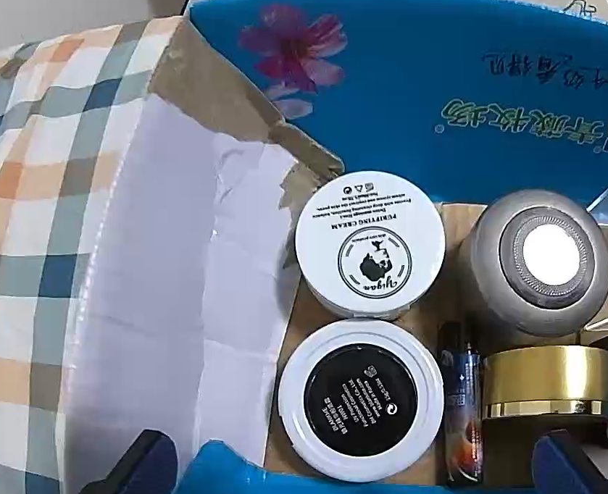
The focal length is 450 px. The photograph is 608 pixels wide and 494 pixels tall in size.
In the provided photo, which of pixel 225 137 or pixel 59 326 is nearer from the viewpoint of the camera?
pixel 225 137

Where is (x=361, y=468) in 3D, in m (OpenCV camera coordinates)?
(0.023, 0.094, 0.173)

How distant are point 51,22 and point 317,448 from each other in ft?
2.74

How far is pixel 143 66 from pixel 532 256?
1.000 feet

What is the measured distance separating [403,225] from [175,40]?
130mm

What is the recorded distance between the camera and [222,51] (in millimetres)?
190

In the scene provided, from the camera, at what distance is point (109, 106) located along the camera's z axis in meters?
0.31

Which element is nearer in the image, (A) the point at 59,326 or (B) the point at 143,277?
(B) the point at 143,277

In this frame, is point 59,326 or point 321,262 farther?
point 59,326

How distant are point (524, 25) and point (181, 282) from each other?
0.18 metres

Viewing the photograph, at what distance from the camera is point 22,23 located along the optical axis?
22.54 inches

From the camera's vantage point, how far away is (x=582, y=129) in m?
0.19

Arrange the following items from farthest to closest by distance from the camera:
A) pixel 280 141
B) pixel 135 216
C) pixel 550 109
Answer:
1. pixel 280 141
2. pixel 550 109
3. pixel 135 216

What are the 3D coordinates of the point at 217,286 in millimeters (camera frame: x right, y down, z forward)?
(-41, 18, 206)

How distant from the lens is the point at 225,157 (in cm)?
20.8

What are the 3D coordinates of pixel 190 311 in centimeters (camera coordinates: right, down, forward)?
(-5.0, 2.7, 19.2)

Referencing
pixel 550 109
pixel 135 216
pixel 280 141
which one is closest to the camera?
pixel 135 216

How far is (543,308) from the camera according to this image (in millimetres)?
165

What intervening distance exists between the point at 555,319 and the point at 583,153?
98 millimetres

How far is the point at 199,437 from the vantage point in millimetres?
191

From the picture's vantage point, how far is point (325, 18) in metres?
0.17

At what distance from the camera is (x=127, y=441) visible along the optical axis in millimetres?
145

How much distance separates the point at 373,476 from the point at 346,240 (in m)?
0.10
